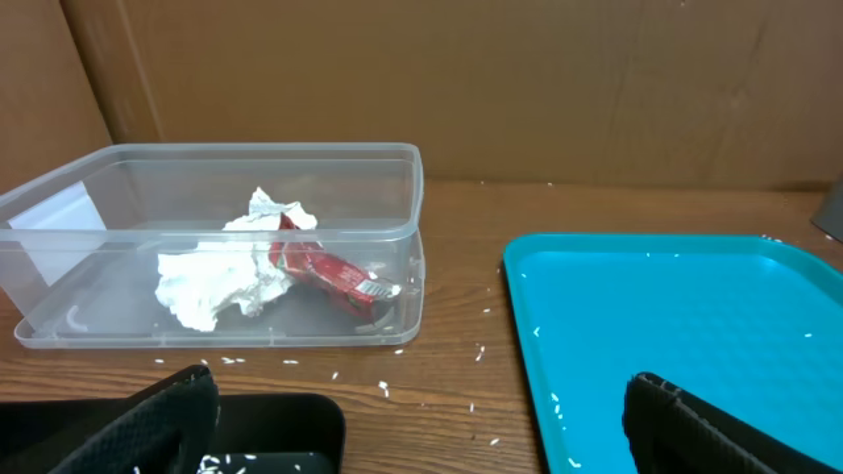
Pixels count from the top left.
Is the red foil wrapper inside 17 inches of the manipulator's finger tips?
Yes.
